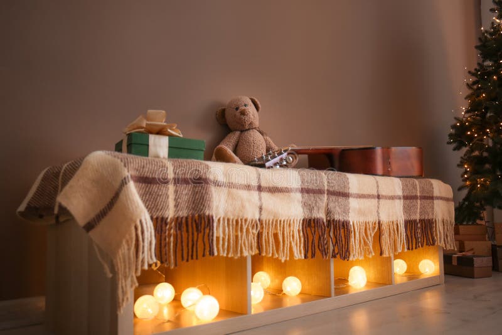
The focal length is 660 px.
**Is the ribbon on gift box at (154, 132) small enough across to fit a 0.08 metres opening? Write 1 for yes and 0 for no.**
0

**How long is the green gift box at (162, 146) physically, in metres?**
0.24 metres

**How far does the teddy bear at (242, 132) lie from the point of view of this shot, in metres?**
2.55 metres

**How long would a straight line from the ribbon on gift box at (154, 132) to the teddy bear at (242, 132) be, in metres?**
0.72 metres

